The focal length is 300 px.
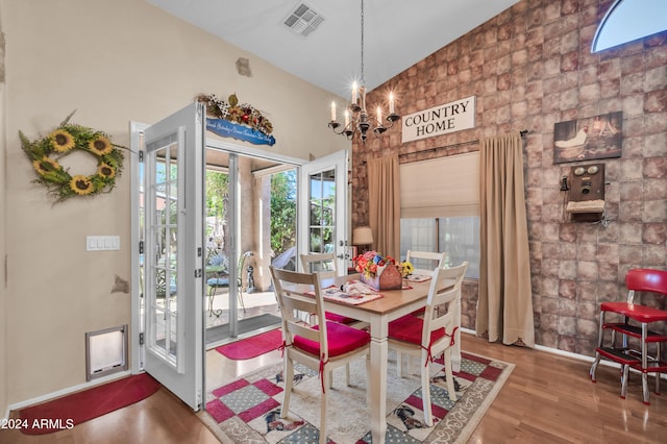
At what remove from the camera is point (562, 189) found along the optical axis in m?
3.02

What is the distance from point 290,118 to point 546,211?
313 centimetres

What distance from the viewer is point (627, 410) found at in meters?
2.17

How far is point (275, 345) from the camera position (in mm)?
3312

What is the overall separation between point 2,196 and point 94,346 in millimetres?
1297

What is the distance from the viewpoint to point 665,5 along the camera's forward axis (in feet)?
8.65

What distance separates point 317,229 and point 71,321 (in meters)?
2.53

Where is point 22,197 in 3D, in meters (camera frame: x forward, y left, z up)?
(2.18, 2.23, 0.18)

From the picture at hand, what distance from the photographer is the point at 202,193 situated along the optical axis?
2127 mm

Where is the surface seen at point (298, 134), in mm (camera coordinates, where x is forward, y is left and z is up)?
(4031, 463, 1155)

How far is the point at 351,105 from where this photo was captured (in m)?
2.26

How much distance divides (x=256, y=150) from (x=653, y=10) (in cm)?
397

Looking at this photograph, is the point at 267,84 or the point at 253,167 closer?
the point at 267,84

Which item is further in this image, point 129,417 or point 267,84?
point 267,84

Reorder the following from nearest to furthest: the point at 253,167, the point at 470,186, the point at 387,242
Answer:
the point at 470,186 → the point at 387,242 → the point at 253,167

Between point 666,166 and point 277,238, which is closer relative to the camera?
point 666,166

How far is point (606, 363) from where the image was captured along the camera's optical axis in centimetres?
288

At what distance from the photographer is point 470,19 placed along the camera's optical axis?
3.45 meters

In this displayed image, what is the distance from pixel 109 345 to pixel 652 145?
4.98 m

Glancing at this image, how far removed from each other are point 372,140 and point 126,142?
10.4ft

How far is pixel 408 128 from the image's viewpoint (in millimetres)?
4219

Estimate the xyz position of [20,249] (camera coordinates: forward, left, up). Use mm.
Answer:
(2164, 2231, -197)

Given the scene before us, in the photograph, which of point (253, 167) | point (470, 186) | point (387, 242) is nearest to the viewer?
point (470, 186)
